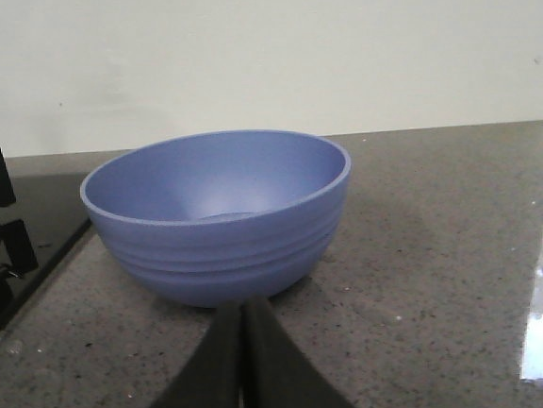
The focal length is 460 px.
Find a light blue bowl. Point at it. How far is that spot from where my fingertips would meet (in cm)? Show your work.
Where the fingertips would meet: at (247, 332), depth ≈ 11.7 cm
Light blue bowl: at (202, 230), depth ≈ 19.8 cm
Ahead = object depth - fingertip depth = 19.8 - 11.7 = 8.1 cm
Right of the fingertips ≈ -1.9 cm
Down from the fingertips ≈ -2.2 cm
Total distance = √(ahead² + right² + down²) = √(8.1² + (-1.9)² + (-2.2)²) = 8.6 cm
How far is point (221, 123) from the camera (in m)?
0.581
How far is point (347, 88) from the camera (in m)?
0.555
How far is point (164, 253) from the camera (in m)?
0.206
